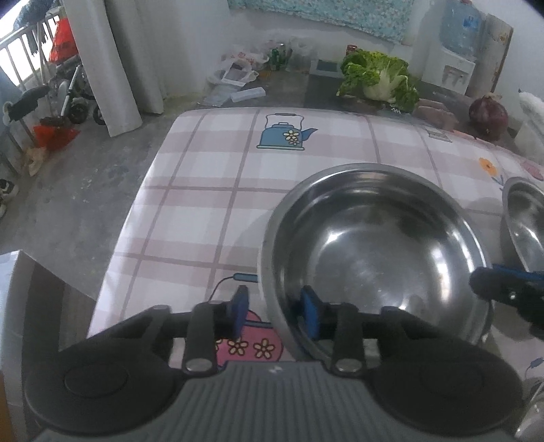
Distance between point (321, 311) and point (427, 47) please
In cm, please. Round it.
206 centimeters.

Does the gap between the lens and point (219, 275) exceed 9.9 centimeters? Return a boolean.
True

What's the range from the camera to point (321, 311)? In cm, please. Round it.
10 centimeters.

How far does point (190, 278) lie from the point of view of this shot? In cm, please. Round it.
19 centimeters.

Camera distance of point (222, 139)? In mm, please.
281 millimeters.

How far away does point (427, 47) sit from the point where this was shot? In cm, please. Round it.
120 centimeters.

